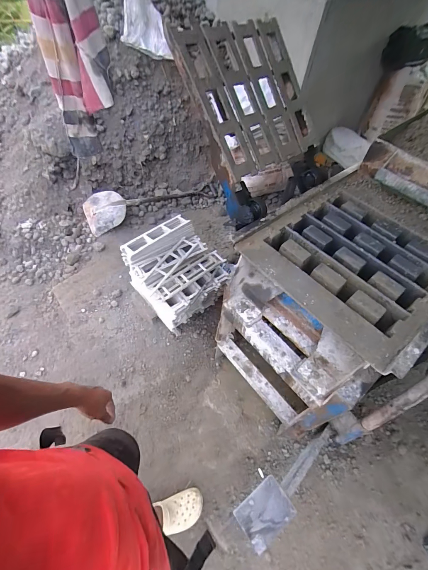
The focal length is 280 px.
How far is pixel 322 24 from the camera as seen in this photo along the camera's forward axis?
1672 millimetres

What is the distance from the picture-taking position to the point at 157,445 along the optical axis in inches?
45.81

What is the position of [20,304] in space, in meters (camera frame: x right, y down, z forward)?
(-1.102, 0.110, 1.588)

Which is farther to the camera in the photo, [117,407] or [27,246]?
[27,246]

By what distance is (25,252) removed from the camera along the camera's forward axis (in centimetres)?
178.7

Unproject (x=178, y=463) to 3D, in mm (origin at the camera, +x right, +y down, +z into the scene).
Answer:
(-142, 724, 1128)

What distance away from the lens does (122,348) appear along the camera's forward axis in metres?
1.43

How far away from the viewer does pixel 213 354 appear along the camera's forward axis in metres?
1.39

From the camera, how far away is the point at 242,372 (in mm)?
1138

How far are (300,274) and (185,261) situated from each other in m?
0.77

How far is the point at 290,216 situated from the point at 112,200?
1363mm

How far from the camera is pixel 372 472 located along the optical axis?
3.783 feet

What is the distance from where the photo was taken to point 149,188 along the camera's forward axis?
2050mm

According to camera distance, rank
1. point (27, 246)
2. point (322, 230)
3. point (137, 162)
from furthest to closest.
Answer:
point (137, 162), point (27, 246), point (322, 230)

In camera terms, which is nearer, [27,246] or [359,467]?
[359,467]

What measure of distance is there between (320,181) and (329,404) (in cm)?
71.1

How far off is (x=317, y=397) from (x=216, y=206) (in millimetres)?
1695

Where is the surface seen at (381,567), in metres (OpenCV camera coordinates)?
(0.594, 1.001, 0.985)

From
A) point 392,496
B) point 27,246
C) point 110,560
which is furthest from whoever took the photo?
point 27,246

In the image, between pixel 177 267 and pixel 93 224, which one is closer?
pixel 177 267

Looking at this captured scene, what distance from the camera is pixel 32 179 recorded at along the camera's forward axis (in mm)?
1794

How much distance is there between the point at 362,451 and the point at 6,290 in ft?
6.71

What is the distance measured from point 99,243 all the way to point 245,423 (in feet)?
4.58
